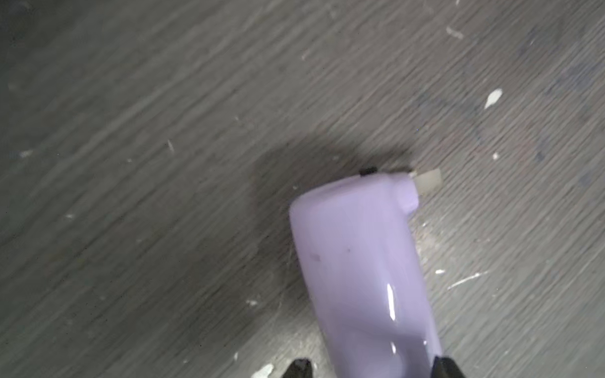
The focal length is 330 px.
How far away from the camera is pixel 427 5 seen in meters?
0.119

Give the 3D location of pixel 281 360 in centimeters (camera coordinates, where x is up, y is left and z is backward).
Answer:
(-5.8, 0.6, -12.5)

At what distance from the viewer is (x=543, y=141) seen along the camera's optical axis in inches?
5.16

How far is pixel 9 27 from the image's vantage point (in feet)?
0.350

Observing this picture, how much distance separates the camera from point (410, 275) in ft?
0.294

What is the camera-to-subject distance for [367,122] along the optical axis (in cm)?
12.1

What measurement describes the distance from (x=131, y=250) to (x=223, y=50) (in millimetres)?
65

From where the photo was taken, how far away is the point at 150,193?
0.115m

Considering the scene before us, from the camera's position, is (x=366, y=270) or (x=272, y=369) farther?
(x=272, y=369)

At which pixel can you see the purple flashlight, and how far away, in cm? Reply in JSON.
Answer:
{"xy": [361, 265], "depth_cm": 8.7}

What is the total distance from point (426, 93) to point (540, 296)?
105 mm

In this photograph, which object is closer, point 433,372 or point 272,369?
point 433,372

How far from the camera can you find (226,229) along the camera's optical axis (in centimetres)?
11.8

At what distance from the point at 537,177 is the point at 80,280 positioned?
173 millimetres

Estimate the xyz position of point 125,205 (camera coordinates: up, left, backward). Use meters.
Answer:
(-0.005, 0.052, -0.114)

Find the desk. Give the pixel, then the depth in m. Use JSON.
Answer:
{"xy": [87, 112], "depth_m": 0.111}

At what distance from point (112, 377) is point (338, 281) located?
0.267 feet

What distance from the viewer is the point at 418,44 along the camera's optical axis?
0.120 m
